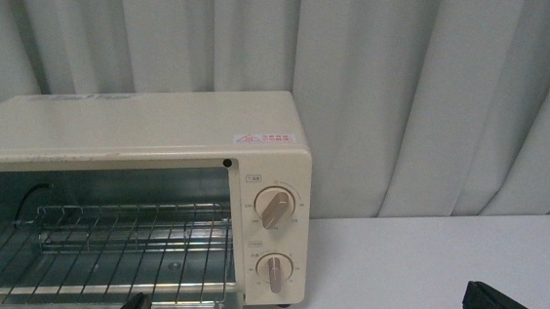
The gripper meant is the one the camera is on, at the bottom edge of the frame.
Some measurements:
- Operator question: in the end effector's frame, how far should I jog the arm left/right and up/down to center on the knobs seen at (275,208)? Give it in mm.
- 4mm right, 98mm down.
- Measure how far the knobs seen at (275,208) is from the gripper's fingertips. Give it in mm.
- 237mm.
